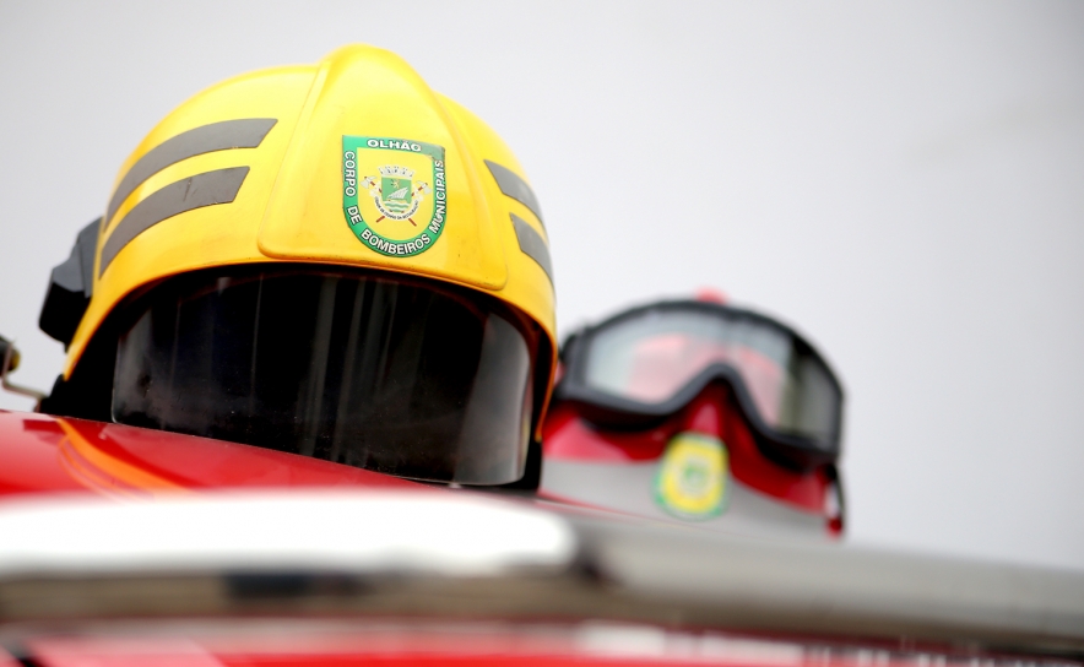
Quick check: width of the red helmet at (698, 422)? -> 0.231 m
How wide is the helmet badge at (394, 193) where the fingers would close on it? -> 0.057 m
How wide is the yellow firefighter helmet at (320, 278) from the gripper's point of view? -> 0.221 m
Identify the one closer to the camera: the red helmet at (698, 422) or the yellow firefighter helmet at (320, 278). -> the yellow firefighter helmet
